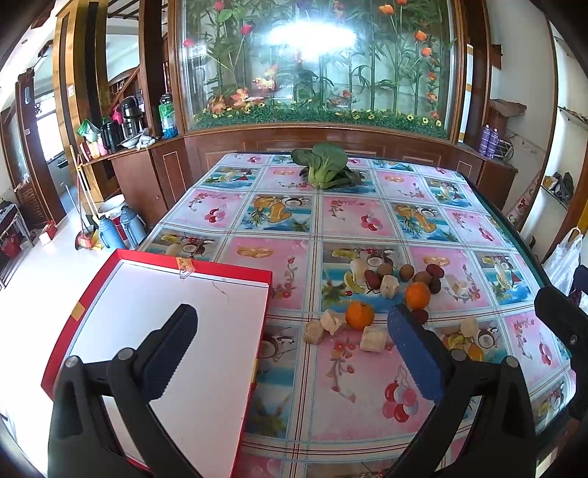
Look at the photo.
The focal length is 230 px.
How much farther pixel (390, 150) is than pixel (227, 340) from the camera: 95.0 cm.
From where the picture was taken, pixel (275, 162) is about 59.3 cm away.
The depth of pixel (119, 345) is 18.5 cm.
